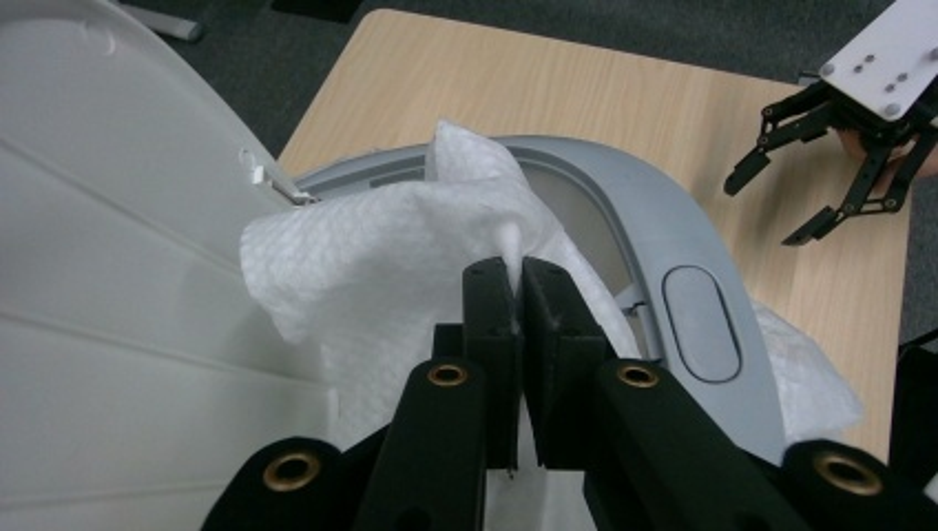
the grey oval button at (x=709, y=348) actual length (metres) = 0.04
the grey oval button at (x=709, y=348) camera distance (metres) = 0.16
